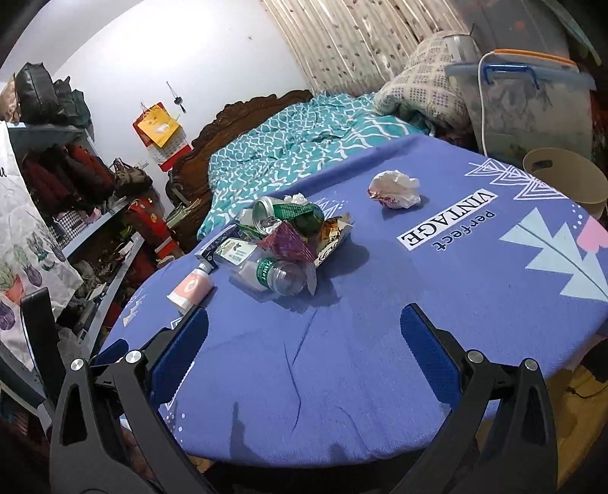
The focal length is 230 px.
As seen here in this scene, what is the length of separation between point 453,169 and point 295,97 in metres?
2.251

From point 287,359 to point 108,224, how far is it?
2020mm

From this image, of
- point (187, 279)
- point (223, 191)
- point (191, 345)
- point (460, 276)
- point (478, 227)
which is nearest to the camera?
point (191, 345)

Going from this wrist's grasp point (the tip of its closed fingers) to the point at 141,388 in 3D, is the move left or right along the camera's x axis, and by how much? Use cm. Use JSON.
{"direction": "left", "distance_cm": 5.1}

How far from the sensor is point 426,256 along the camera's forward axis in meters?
0.243

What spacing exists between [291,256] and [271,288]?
5.7 cm

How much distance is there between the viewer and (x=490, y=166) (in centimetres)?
30.0

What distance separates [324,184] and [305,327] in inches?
16.82

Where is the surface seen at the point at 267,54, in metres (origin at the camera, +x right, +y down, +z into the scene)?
(-0.379, -1.976, 1.834)

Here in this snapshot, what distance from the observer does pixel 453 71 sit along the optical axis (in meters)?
0.396

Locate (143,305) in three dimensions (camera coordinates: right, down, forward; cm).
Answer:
(-46.4, 17.6, 54.8)

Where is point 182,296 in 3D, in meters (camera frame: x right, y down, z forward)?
(-0.213, 0.092, 0.367)

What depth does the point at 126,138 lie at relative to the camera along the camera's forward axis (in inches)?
65.19

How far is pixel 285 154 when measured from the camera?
1361 millimetres

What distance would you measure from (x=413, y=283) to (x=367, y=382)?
113 mm

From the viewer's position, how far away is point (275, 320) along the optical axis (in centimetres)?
28.0

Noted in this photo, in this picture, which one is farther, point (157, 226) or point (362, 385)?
point (157, 226)

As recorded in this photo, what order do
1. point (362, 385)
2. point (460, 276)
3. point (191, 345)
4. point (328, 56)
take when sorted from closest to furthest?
point (191, 345) < point (362, 385) < point (460, 276) < point (328, 56)

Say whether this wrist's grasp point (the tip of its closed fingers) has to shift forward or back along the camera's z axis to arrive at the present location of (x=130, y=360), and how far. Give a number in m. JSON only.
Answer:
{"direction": "back", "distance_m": 0.070}

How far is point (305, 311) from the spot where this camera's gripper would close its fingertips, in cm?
14.7

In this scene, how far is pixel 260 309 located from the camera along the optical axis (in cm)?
31.0

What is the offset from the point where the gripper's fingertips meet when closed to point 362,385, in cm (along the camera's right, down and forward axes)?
(4.8, 8.3, 3.9)

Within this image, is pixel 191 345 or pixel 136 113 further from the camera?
pixel 136 113

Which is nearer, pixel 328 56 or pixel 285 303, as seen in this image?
pixel 285 303

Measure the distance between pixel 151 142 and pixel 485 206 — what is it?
2.516 metres

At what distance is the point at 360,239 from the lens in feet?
1.081

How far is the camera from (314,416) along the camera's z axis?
6.39 inches
